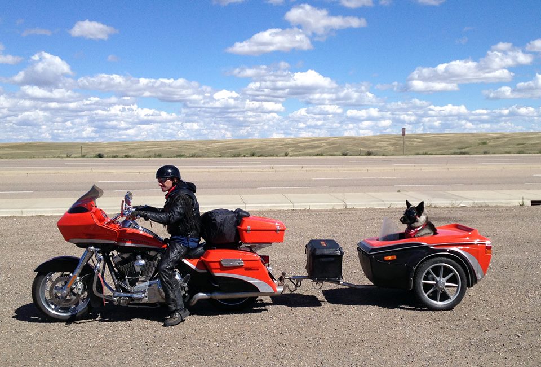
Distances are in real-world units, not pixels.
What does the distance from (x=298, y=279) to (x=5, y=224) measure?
7744 millimetres

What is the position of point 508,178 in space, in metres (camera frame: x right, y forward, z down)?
(9.65, 22.08, -0.22)

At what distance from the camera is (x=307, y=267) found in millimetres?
6445

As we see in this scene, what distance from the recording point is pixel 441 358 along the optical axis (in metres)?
4.84

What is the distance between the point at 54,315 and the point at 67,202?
28.5 ft

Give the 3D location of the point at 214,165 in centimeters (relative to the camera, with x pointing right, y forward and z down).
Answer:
(-308, 3017, -98)

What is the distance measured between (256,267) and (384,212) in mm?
7375

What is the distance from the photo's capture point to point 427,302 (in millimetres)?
6148

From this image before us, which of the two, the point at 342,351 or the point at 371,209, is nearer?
the point at 342,351

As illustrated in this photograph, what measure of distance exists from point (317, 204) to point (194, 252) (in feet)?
26.5

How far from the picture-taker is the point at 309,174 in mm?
24094

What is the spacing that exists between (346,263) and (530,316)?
9.56 ft

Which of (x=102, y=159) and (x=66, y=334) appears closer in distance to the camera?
(x=66, y=334)

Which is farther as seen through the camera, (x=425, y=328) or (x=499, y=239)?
(x=499, y=239)

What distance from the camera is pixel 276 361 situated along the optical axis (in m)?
4.81

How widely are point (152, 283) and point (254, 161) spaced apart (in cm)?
2890

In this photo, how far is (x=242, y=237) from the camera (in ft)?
19.5

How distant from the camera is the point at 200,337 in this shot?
5.41m

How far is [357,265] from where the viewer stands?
8.17m

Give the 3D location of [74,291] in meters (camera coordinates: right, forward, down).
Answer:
(-2.10, 5.82, 1.15)

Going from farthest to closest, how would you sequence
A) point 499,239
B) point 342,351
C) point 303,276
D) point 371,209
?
point 371,209 > point 499,239 > point 303,276 > point 342,351

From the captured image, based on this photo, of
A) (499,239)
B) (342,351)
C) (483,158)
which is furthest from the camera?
(483,158)

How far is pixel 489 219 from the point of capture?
39.1 ft
